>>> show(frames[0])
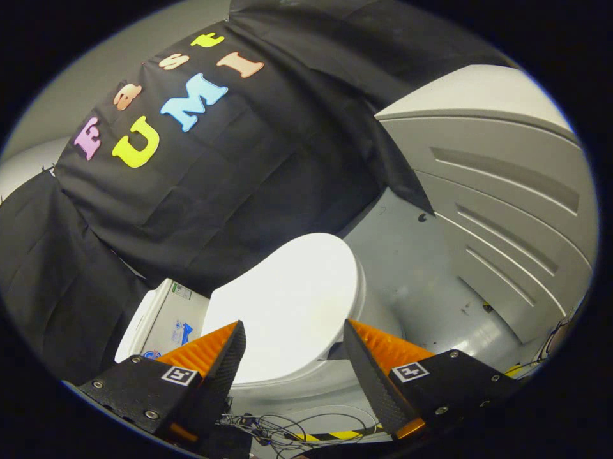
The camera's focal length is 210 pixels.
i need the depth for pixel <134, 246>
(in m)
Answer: ~0.871 m
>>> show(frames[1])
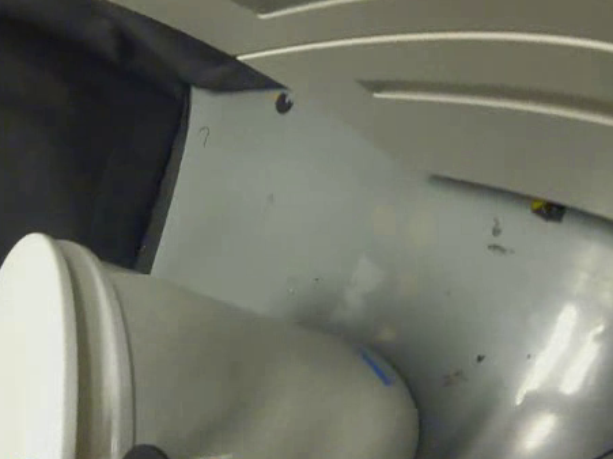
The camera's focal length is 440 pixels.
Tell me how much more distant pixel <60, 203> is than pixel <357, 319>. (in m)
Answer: ~0.292 m
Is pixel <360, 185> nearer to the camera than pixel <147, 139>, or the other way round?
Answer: Pixel <360, 185>
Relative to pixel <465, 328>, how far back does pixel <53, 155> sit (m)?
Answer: ~0.373 m
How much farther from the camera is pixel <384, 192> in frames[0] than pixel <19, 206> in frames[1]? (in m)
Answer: 0.249 m
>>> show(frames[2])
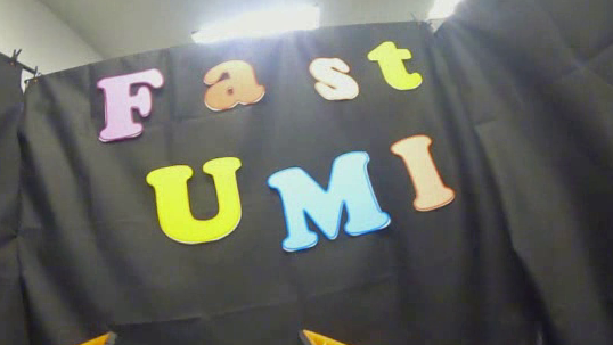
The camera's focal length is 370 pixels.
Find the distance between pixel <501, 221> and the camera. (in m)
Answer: ~1.130 m
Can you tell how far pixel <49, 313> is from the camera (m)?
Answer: ~0.845 m
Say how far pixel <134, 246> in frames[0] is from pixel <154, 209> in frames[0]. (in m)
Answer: ~0.282 m
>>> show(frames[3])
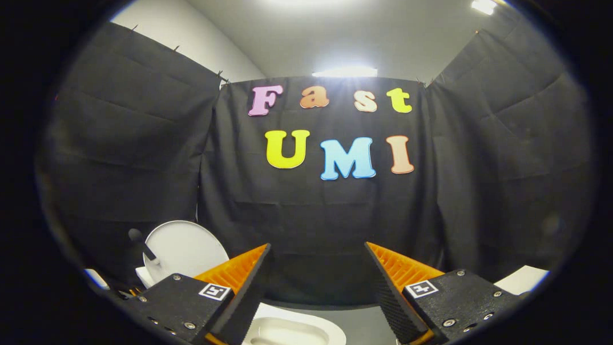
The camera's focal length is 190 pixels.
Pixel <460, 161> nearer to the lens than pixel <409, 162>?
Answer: Yep
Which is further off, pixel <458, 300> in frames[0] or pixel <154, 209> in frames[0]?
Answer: Pixel <154, 209> in frames[0]
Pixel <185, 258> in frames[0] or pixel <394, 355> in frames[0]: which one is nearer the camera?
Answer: Pixel <394, 355> in frames[0]
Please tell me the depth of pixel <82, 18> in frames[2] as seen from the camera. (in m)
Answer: ~2.118 m
